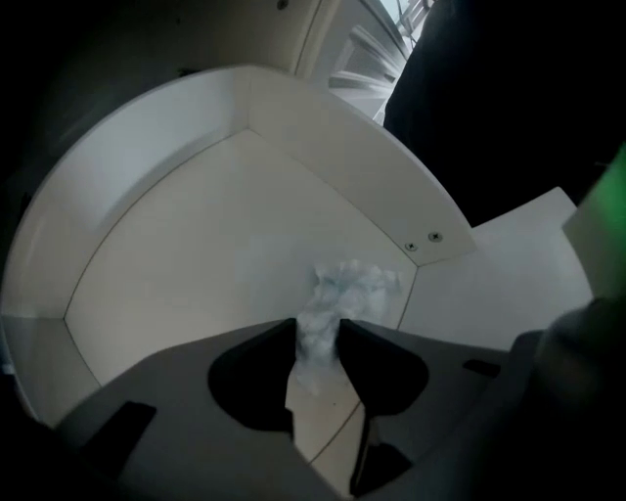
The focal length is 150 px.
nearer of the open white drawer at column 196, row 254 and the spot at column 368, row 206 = The open white drawer at column 196, row 254.
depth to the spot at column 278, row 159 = 135 millimetres.
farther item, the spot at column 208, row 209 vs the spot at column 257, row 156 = The spot at column 257, row 156.
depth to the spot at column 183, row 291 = 85 millimetres.
